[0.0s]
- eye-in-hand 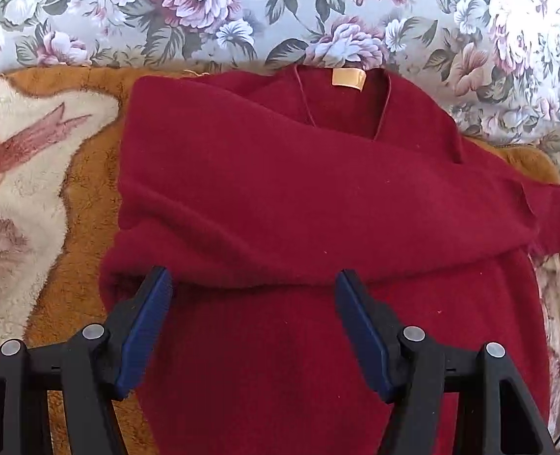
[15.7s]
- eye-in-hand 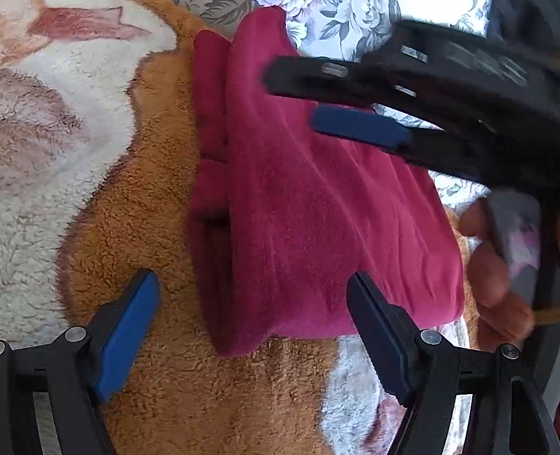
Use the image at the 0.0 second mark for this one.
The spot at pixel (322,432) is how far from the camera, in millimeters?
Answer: 132
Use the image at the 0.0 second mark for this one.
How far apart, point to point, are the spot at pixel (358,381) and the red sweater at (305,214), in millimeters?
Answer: 100
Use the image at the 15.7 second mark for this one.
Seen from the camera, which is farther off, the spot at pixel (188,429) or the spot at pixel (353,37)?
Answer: spot at pixel (353,37)
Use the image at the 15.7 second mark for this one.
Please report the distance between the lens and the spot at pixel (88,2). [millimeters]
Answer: 132
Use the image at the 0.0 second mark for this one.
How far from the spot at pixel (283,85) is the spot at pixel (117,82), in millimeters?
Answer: 147
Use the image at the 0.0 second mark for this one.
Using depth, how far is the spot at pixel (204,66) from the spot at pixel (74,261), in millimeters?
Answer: 204
